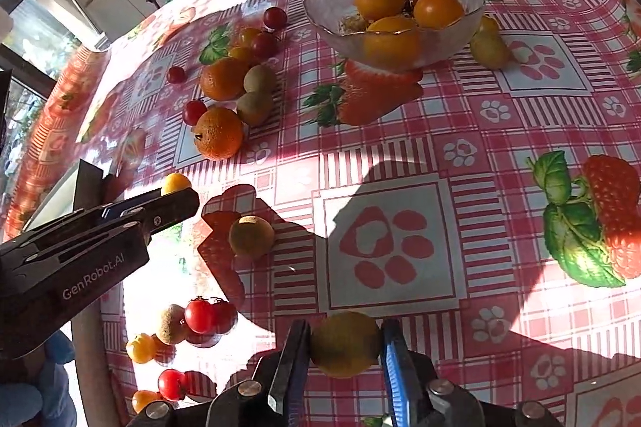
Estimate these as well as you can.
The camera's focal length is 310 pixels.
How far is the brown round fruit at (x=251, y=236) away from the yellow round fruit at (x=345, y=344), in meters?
Around 0.083 meters.
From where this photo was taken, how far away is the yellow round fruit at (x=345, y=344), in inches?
About 4.3 inches.
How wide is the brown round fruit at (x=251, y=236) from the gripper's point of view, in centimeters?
Probably around 2.6 centimeters.
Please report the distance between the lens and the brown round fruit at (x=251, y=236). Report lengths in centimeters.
Somewhere near 16.1 centimeters.
